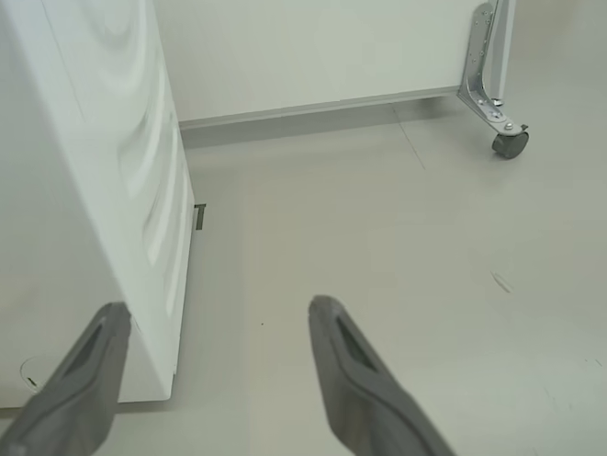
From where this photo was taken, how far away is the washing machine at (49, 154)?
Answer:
~294 mm
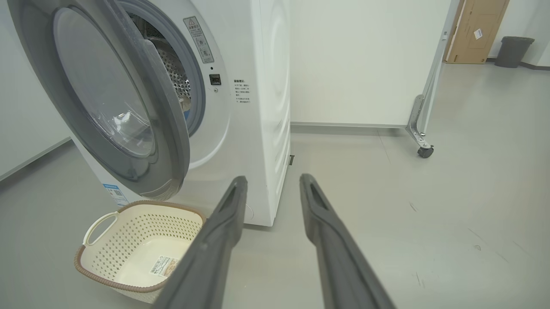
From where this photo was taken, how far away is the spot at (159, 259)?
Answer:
~599 mm
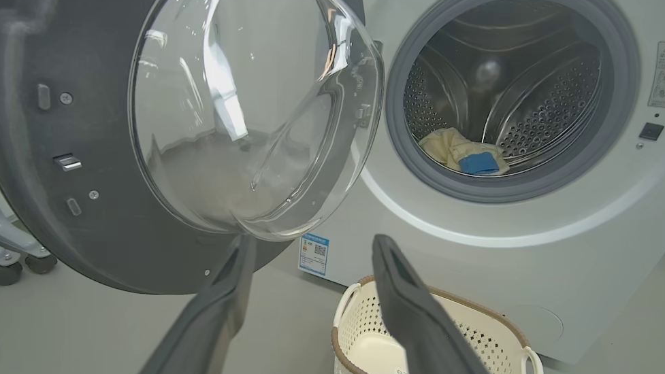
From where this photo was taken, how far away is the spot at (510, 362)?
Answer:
~524 mm
